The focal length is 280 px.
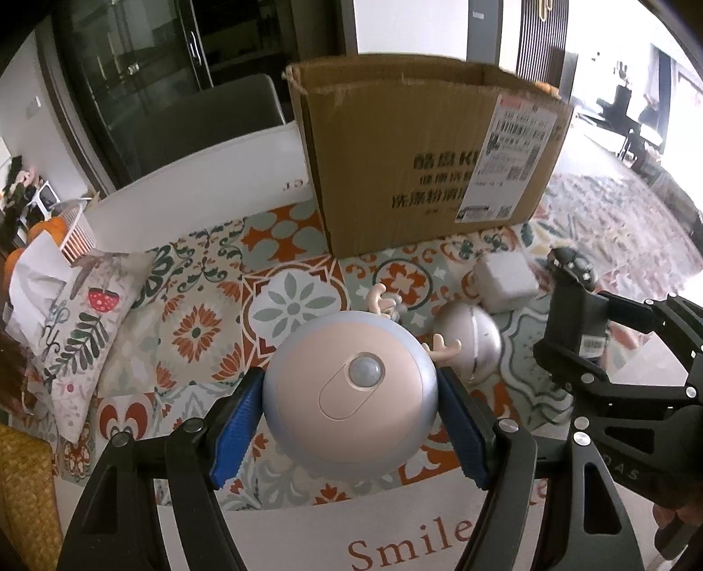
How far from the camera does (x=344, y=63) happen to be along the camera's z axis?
0.22 metres

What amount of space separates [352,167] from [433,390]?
144 mm

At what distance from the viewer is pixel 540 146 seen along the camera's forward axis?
182mm

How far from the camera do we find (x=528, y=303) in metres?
0.21

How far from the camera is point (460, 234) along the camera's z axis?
0.857 feet

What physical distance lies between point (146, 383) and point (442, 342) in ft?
0.80

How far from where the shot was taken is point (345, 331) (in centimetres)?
10.3

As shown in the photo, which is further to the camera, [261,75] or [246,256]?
[261,75]

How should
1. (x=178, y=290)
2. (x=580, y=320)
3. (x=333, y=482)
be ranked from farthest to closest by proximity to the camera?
(x=178, y=290) > (x=333, y=482) > (x=580, y=320)

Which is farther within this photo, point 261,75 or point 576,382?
point 261,75

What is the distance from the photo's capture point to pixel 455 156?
18.1 centimetres

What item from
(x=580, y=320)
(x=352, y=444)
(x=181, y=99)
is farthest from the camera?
(x=181, y=99)

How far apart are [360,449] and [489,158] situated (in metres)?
0.22

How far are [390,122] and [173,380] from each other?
0.26 meters

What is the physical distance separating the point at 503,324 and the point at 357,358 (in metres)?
0.16

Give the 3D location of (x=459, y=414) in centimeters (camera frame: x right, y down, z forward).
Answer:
(3.6, 4.3, 8.0)

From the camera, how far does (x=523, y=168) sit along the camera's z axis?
200mm

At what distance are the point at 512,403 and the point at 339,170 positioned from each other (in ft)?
0.67

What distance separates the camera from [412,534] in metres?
0.12

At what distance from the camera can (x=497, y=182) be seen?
0.687 ft

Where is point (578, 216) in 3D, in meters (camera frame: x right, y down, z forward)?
(0.315, -0.101, 0.279)

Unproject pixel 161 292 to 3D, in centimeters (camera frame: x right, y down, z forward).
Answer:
(-20.4, 0.5, 24.7)
